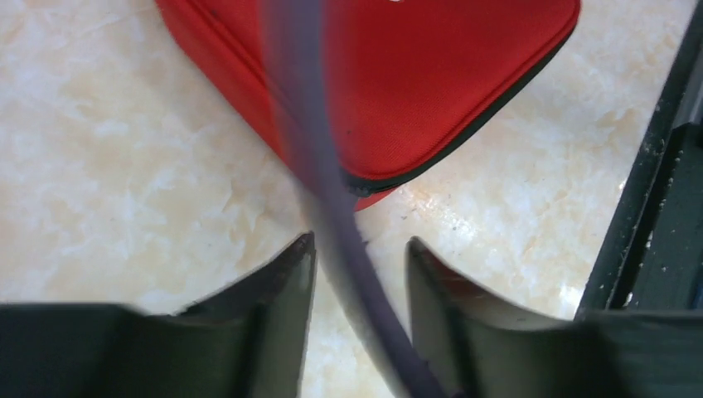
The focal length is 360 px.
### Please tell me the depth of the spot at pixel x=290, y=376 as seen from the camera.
10.2 centimeters

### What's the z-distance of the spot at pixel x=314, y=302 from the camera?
27.9 centimeters

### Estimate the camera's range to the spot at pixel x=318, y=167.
22.4 centimeters

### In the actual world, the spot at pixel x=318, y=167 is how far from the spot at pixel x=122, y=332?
19.1 centimeters

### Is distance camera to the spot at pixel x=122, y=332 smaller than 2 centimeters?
no

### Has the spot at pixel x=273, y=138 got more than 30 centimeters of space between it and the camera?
no

